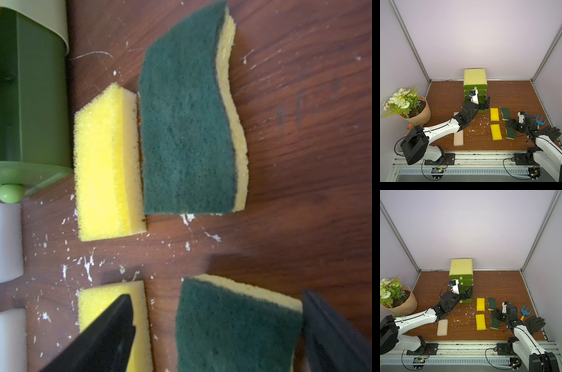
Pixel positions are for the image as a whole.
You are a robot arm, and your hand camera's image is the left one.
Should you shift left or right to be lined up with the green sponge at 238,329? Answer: right
